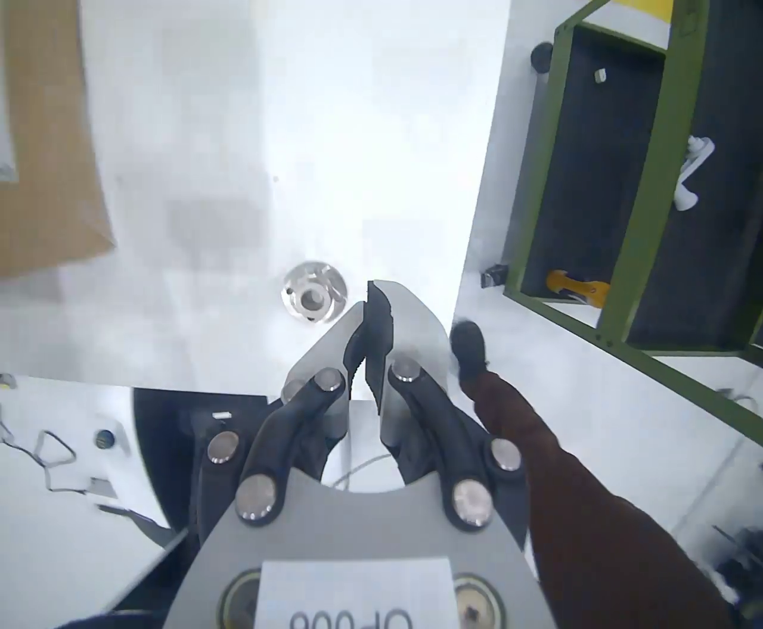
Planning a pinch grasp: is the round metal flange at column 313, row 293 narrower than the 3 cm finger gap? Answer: nope
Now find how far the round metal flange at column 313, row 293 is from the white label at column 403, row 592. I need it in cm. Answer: Best guess: 20.6 cm.
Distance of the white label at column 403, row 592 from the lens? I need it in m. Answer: Roughly 0.046 m from the viewpoint.
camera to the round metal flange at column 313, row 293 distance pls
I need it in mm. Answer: Roughly 236 mm from the viewpoint.
